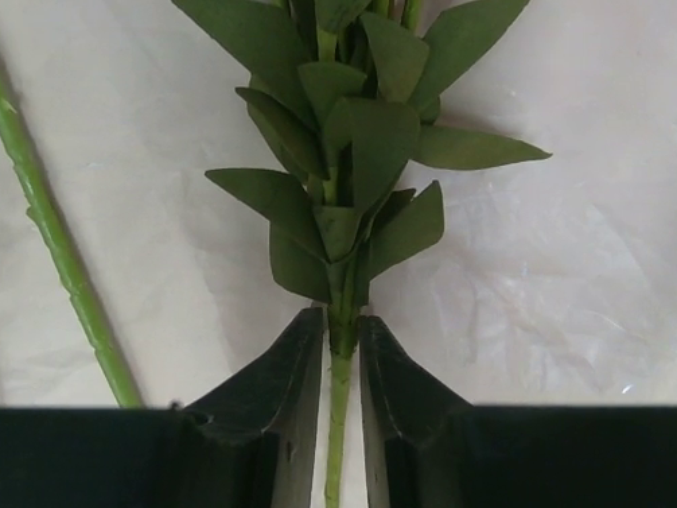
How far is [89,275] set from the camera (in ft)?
0.473

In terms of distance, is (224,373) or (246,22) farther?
(224,373)

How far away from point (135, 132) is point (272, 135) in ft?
0.130

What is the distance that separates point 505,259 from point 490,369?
0.034m

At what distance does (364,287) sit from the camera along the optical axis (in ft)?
0.437

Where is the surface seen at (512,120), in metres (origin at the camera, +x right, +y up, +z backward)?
(0.044, 0.034, -0.134)

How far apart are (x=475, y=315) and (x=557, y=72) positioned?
68 millimetres

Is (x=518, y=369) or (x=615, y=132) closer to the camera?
(x=615, y=132)

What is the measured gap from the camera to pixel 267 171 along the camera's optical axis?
0.378 feet

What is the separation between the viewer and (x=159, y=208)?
13.9cm

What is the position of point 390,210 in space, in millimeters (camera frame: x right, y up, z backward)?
(12, 10, -124)

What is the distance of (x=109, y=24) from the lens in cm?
12.5

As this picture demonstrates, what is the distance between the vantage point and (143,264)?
5.65 inches

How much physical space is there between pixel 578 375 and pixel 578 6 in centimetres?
10.1

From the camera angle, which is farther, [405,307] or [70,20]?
[405,307]

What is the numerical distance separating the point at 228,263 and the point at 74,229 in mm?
41

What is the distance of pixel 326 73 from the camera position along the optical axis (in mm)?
98

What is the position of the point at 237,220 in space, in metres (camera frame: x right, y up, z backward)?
(-0.027, 0.009, -0.140)

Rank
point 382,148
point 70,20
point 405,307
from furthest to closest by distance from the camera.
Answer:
point 405,307 > point 70,20 > point 382,148

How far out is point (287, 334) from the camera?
122 millimetres

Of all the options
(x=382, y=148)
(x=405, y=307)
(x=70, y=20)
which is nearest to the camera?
(x=382, y=148)

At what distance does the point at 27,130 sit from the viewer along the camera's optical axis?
0.131 metres

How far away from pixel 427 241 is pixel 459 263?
25 mm
